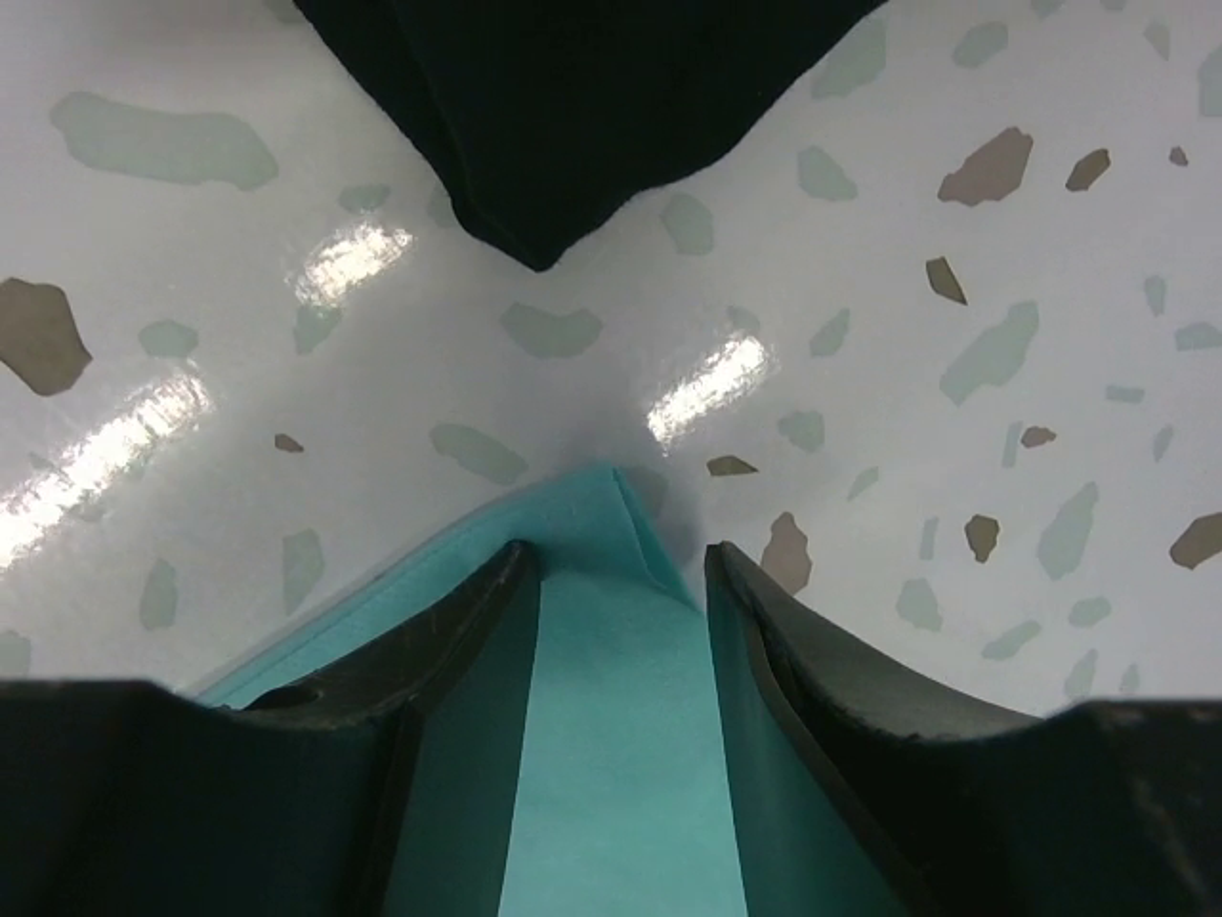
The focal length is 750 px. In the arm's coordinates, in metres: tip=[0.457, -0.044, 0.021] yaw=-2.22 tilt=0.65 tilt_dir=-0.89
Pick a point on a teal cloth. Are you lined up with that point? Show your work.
Teal cloth: at (621, 816)
Going straight down, the gripper lands at: (614, 549)
Gap right in the picture ≈ 0.002 m
Gap up in the picture ≈ -0.071 m
Picture right, in the arm's axes = (cos(yaw), sin(yaw)) = (cos(-2.22), sin(-2.22)) = (-0.605, -0.797)
Picture up, in the arm's axes = (-sin(yaw), cos(yaw)) = (0.797, -0.605)
Move = gap right × picture right + gap up × picture up = 0.002 × (-0.605, -0.797) + (-0.071) × (0.797, -0.605) = (-0.058, 0.041) m
Goal = tip + move = (0.457, -0.044) + (-0.058, 0.041) = (0.399, -0.003) m
Distance to move = √((-0.058)² + 0.041²) = 0.071 m
Lined up (within 0.02 m)? 0.071 ≥ 0.02, so no
